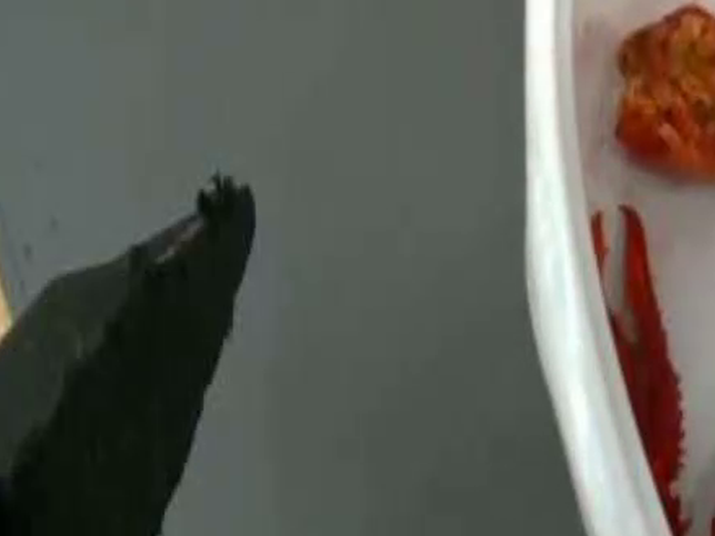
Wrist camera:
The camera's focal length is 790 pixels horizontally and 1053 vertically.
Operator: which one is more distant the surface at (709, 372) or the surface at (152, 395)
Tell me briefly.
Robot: The surface at (709, 372) is further.
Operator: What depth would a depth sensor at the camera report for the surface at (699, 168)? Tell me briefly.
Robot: Estimated at 6.3 inches.
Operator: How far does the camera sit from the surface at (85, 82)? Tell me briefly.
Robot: The surface at (85, 82) sits about 7.7 inches away.
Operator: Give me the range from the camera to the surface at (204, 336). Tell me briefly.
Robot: Around 4.3 inches.
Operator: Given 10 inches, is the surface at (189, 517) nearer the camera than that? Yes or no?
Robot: yes
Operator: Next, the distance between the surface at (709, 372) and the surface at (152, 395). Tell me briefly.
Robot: The distance is about 4.6 inches.
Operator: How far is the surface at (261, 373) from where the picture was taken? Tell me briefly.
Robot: Maybe 6.9 inches.
